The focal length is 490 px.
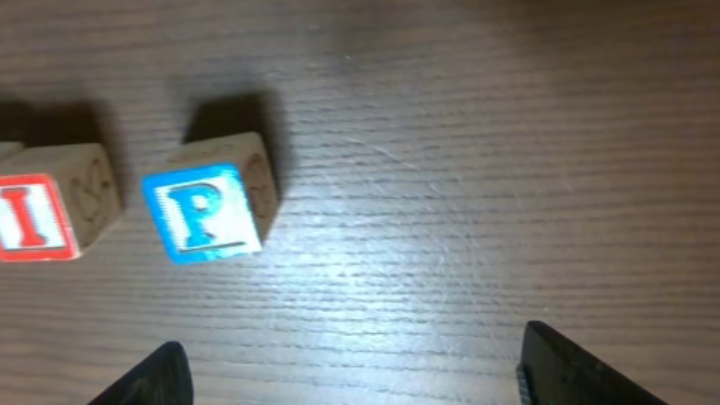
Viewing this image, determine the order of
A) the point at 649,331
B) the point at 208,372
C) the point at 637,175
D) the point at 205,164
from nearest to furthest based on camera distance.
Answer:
the point at 205,164 < the point at 637,175 < the point at 649,331 < the point at 208,372

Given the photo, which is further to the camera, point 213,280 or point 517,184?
point 213,280

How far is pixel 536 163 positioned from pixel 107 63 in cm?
14.4

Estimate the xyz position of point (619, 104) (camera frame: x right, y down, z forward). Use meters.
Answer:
(0.080, -0.030, 0.153)

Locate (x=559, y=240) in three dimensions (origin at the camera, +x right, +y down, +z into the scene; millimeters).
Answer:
(69, 13, 173)

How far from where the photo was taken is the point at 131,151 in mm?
168

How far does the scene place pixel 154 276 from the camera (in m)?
0.19

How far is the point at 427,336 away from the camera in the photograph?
0.19 meters

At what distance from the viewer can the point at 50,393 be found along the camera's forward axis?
21.9 centimetres

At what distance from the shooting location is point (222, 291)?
190mm

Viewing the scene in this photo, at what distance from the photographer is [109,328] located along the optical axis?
0.20 metres

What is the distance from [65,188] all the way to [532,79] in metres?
0.15

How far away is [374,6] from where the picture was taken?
5.70 inches

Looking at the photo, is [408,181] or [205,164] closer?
[205,164]

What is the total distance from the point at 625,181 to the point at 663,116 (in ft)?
0.07

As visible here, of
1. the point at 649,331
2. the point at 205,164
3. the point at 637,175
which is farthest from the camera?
the point at 649,331

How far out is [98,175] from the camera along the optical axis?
0.16 meters

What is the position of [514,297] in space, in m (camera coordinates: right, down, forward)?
(0.057, 0.035, 0.183)

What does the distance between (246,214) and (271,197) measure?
24 mm

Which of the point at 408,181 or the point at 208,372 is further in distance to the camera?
the point at 208,372

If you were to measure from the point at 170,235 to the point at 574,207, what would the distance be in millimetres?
131

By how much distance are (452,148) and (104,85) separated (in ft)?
0.39

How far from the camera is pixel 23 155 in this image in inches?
6.28
